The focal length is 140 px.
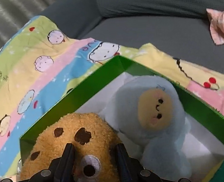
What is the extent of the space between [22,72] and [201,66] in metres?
0.570

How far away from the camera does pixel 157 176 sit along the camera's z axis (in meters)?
0.068

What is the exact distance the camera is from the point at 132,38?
1.266ft

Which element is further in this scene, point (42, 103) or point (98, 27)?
point (98, 27)

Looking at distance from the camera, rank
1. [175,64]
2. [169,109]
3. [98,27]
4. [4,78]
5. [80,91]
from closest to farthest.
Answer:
1. [169,109]
2. [80,91]
3. [175,64]
4. [4,78]
5. [98,27]

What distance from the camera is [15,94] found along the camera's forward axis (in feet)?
1.476

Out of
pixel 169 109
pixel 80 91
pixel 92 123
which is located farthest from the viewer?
pixel 80 91

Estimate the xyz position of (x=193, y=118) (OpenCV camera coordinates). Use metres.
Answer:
(0.091, 0.026, 0.130)

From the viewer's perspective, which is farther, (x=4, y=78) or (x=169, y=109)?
(x=4, y=78)

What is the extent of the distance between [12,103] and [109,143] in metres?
0.517

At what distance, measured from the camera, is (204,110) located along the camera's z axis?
0.349 ft

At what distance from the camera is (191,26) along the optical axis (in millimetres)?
320

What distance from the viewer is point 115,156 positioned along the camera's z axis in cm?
10.1

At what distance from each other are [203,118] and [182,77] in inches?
4.79

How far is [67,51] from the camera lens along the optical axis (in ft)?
1.651

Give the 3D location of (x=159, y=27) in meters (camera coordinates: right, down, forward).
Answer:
(0.149, -0.200, 0.376)

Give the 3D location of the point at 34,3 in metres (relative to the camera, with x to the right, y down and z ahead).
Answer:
(-0.543, -0.689, 0.764)

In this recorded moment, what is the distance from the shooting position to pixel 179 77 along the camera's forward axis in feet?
0.736

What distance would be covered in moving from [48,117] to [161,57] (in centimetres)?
23.9

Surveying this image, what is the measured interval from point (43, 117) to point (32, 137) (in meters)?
0.040

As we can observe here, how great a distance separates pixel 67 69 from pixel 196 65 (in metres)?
0.328

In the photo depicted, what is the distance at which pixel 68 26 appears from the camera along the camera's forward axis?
1.800ft

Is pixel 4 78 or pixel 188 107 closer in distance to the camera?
pixel 188 107
